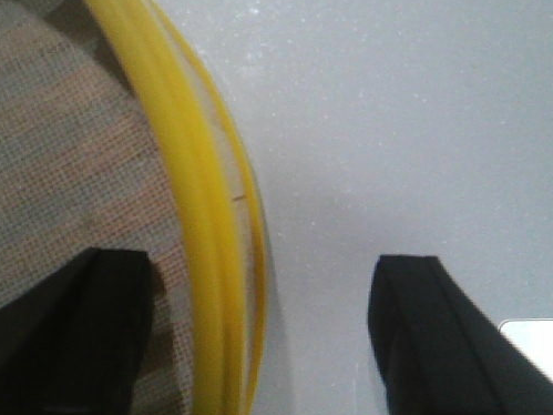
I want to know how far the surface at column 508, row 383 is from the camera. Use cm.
7.7
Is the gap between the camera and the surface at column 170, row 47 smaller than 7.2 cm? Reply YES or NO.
NO.
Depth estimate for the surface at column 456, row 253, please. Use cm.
15.0
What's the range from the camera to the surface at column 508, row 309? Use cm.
15.0
